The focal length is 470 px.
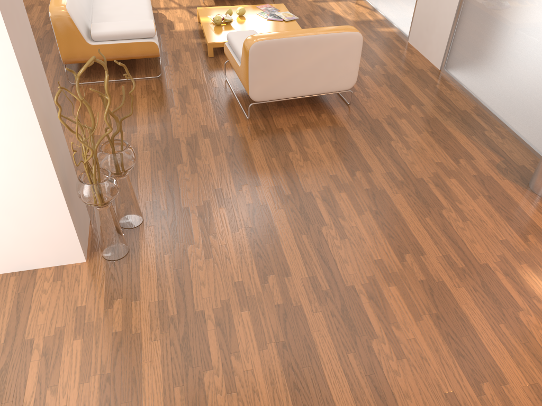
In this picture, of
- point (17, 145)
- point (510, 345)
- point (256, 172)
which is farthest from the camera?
point (256, 172)

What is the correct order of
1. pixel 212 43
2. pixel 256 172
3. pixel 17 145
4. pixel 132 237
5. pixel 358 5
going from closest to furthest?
pixel 17 145 < pixel 132 237 < pixel 256 172 < pixel 212 43 < pixel 358 5

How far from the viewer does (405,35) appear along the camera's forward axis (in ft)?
16.8

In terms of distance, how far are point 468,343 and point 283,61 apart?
228cm

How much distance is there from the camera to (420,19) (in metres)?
4.77

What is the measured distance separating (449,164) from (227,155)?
1.60 m

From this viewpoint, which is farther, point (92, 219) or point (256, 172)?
point (256, 172)

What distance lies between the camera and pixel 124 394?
202cm

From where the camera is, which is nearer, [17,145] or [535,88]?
[17,145]

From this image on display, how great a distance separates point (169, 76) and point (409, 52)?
2.47 meters

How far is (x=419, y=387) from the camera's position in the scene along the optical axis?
2.08m

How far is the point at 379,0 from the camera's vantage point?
5.65 meters

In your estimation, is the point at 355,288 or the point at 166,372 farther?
the point at 355,288

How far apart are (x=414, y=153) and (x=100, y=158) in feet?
7.21

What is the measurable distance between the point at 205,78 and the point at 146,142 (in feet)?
3.66

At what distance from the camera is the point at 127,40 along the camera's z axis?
4.01 metres

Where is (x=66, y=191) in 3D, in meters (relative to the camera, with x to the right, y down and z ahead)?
(-1.02, -0.06, 2.34)

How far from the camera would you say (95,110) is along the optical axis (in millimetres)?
3800

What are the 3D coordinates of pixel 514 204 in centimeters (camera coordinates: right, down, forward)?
(158, 1, 305)

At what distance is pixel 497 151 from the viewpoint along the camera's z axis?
3514 millimetres

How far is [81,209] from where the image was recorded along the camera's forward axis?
8.61ft

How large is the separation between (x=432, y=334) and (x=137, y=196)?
1915 millimetres

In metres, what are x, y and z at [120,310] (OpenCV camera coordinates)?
(-0.75, 0.54, 2.34)
